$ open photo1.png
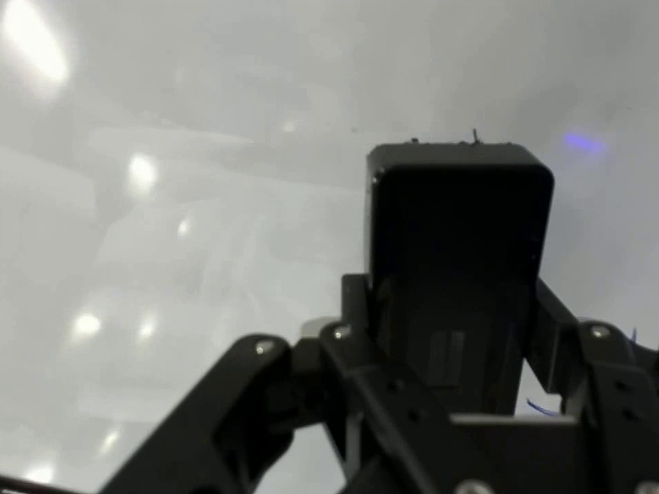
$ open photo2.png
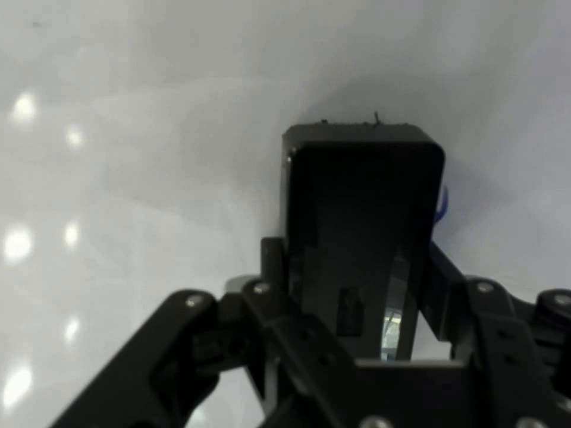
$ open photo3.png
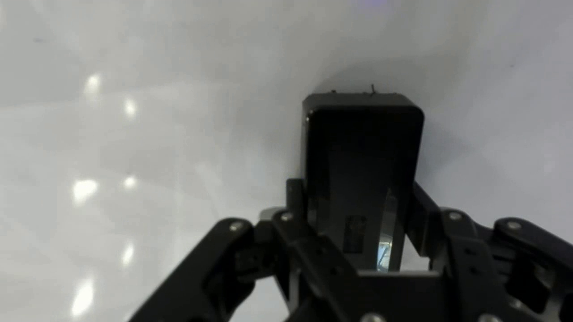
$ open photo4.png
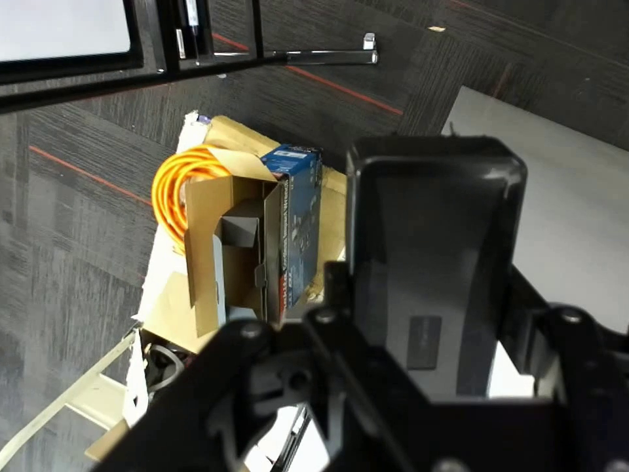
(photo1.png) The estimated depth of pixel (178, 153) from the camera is 0.22 m.
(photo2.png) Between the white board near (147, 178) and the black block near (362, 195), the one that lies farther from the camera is the white board.
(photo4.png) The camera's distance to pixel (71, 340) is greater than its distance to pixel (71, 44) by 1.41 m.
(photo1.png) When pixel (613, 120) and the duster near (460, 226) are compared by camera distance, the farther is pixel (613, 120).
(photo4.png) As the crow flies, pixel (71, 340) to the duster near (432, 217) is 2.21 m.
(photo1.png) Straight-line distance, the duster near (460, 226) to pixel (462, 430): 0.06 m.
